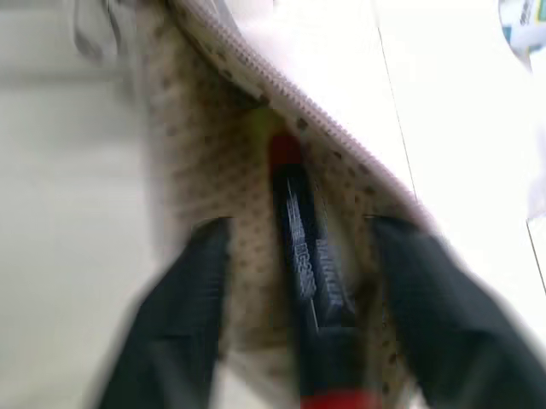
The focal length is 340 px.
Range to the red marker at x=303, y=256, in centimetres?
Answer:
I'd say 11 centimetres.
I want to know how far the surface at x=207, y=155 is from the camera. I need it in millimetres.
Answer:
Roughly 134 millimetres.
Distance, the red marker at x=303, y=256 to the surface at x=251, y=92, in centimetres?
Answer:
It's about 6 centimetres.
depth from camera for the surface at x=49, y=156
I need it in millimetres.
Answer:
The depth is 134 millimetres.
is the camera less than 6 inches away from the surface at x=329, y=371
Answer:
Yes.
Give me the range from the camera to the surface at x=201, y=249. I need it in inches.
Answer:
3 inches or so.
